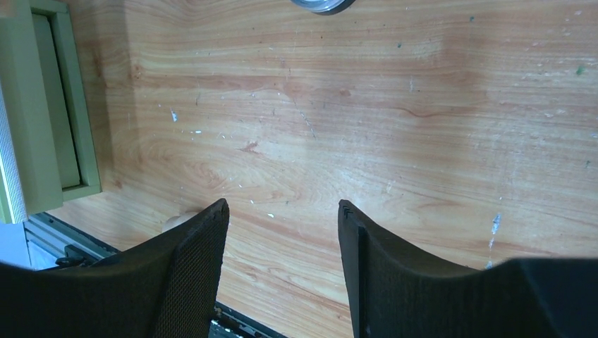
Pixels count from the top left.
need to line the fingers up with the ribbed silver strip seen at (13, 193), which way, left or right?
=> left
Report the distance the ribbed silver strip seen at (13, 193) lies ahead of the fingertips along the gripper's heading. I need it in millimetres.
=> 99
